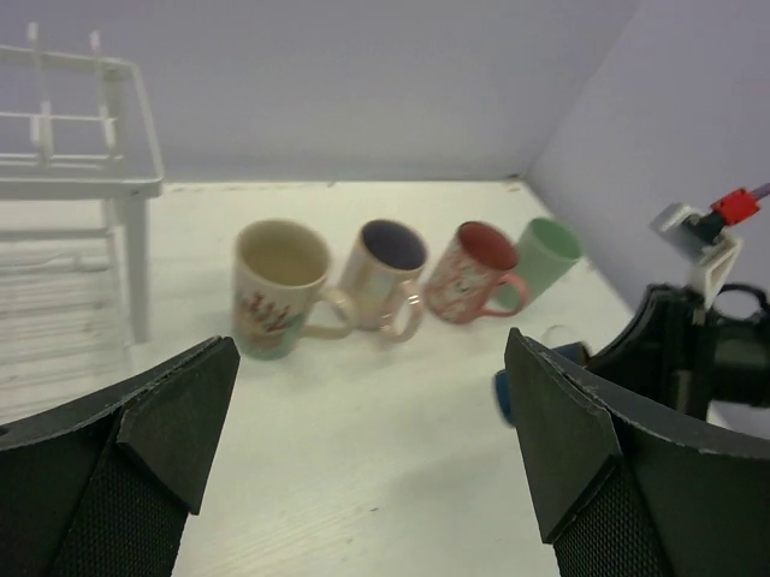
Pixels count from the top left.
**Please estimate how far the rack @ (75, 182) lies ahead of the gripper tips along its pointing axis. Round it.**
16 cm

**Is the rack @ (75, 182) right of the gripper or left of it?**
Left

